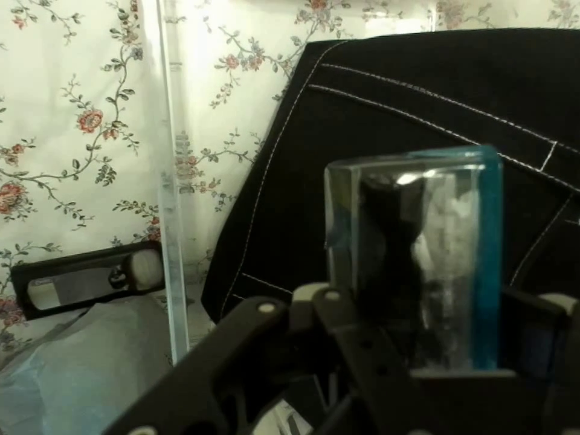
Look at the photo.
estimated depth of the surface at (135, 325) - 0.440 metres
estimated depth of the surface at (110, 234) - 0.496 metres
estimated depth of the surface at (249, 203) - 0.470 metres
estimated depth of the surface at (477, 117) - 0.346 metres
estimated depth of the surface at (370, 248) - 0.125 metres
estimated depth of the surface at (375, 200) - 0.124 metres
